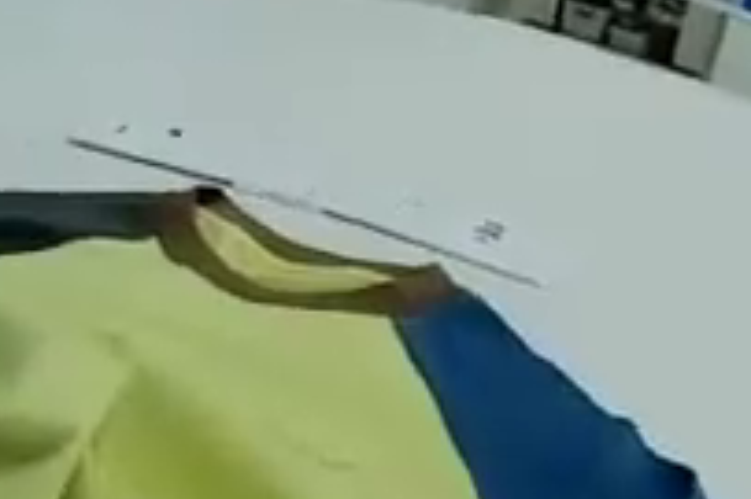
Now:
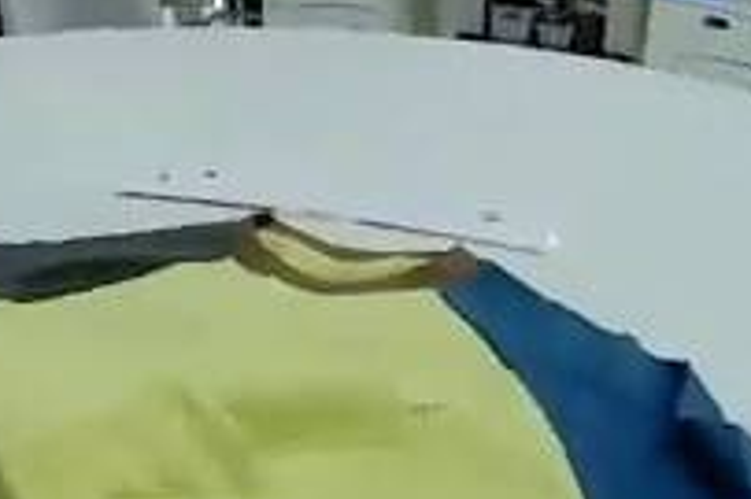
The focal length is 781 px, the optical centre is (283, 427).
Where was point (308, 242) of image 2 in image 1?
[254, 231]
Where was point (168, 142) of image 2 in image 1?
[149, 88]
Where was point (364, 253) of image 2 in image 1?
[316, 255]
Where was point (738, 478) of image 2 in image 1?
out of view
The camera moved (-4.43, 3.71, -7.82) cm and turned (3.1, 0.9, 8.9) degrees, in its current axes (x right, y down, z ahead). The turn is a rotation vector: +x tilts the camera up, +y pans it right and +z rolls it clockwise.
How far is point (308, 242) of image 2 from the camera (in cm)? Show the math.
Same point in image 1: (254, 231)
Lens distortion: small
Without the rotation = (254, 231) rotated by (-3.1, -0.9, -8.9) degrees = (216, 283)
Shift in x = 216 - 308 = -92 px
Pixels from centre = 216 - 283 = -67 px
Depth = (focal length × move right - pixels from centre × move ahead) / shift = (781 × (-4.43) - (-67) × (-7.82)) / (-92) = (-3459.83 - 523.94) / (-92) = -3983.77 / (-92) = 43.3 cm
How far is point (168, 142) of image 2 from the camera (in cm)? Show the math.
Same point in image 1: (149, 88)
Lens distortion: too large to triangulate
Estimated depth ≈ 60.8 cm
